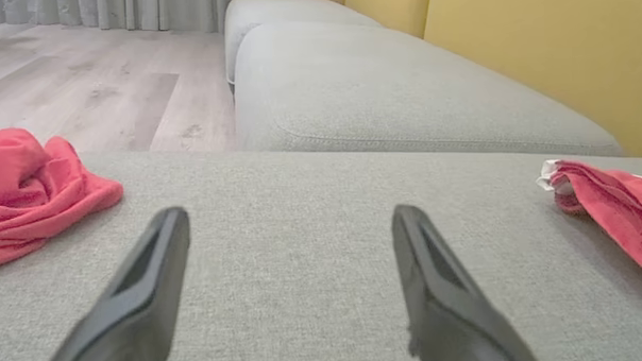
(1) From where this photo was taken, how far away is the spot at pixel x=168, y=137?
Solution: 1619 millimeters.
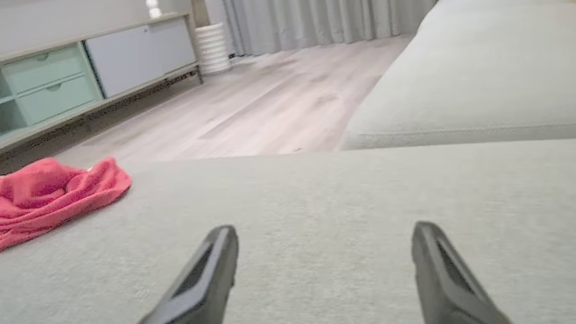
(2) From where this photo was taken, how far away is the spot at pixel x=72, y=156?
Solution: 2216 millimeters.
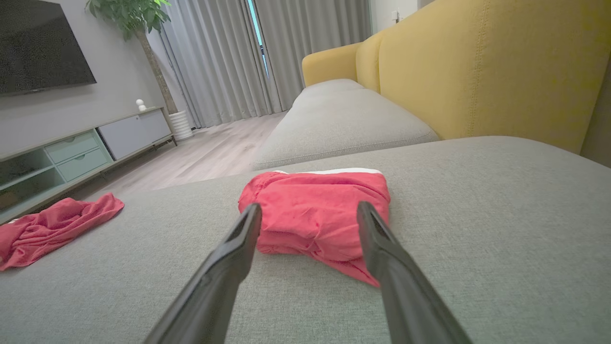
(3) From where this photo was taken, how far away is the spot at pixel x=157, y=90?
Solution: 3234 millimeters.
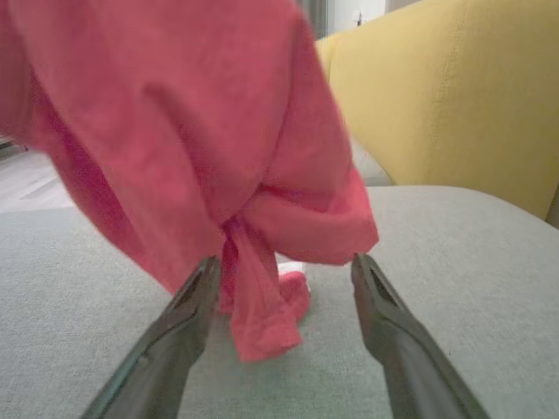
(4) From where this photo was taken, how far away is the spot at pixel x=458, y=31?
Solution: 555 millimeters.
